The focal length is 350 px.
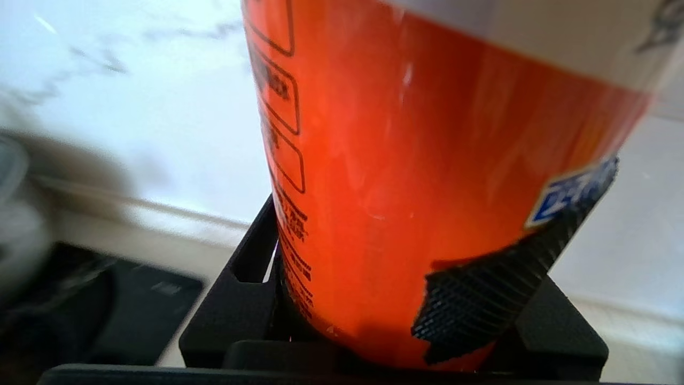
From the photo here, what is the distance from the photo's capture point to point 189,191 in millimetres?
404

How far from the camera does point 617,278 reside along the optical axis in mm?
329

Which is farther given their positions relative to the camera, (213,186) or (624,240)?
(213,186)

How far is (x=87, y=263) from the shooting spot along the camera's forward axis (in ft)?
1.313

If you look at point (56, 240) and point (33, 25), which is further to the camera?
point (56, 240)

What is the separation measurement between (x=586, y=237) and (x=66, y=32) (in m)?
0.493

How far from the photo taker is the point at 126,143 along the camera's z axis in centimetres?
37.3

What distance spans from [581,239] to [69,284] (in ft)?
1.717

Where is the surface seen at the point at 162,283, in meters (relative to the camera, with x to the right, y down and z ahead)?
(-0.203, 0.097, 0.388)

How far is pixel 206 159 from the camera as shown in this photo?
361mm

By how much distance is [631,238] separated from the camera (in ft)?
0.966

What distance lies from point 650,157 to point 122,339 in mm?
478

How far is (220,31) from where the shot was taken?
0.849 feet

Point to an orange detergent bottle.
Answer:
[427,161]

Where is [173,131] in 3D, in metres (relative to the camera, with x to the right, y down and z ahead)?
(-0.170, -0.065, 0.346)

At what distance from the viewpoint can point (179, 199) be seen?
0.419m

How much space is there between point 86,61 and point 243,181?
0.582 ft
